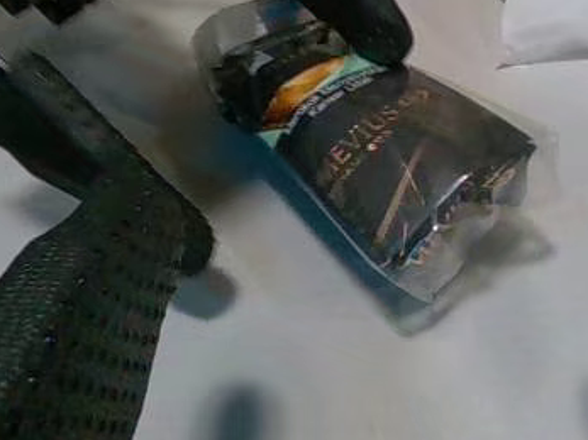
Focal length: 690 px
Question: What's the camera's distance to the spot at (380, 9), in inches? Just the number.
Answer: 6.4

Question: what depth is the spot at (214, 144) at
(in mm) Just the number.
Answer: 204

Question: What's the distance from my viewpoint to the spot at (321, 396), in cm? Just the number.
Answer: 14.1

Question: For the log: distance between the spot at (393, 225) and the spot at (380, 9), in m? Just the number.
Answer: 0.056

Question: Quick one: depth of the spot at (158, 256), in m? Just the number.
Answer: 0.091

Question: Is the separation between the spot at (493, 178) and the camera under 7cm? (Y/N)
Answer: N

